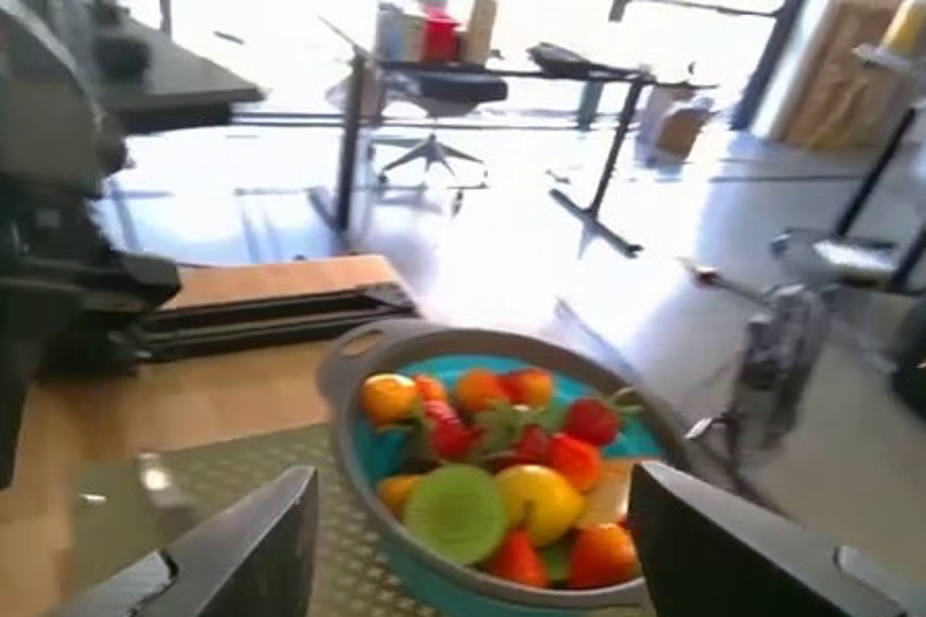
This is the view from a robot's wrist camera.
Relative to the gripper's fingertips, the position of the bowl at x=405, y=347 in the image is higher.
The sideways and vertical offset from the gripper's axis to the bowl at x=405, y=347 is 0.021 m to the left and 0.072 m down.
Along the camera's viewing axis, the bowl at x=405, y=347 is 0.402 m out.
